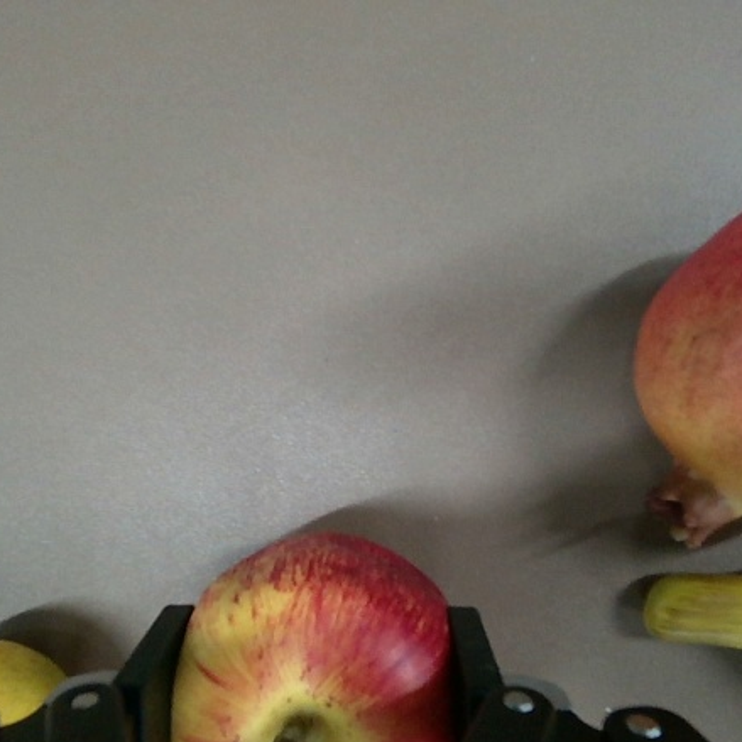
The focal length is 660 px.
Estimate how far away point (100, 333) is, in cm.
20.2
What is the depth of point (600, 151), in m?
0.181
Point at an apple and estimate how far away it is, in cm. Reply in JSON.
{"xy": [308, 675], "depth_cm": 12.9}
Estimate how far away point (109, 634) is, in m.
0.203
